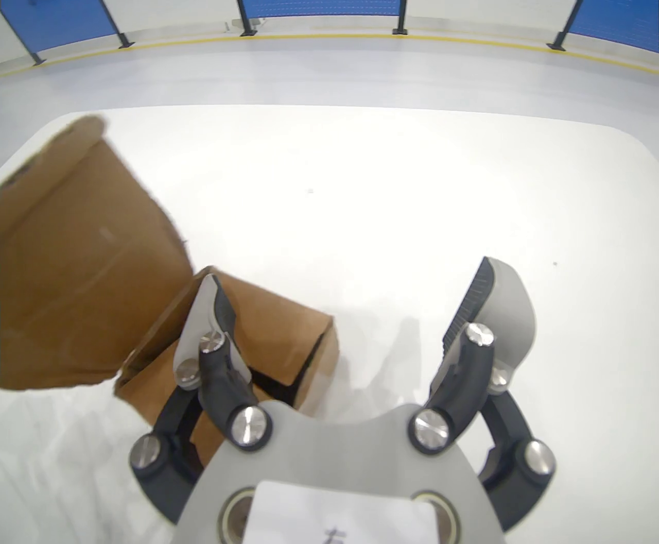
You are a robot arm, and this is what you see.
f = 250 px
### Given 100 in, is the surface at x=272, y=95 nearer the camera than that?
(A) No
(B) Yes
B

### please estimate depth for the surface at x=431, y=272
(A) 8.7 in
(B) 5.1 in
A

### What's the camera's distance to the surface at x=526, y=24?
(A) 45.5 in
(B) 76.2 in
B

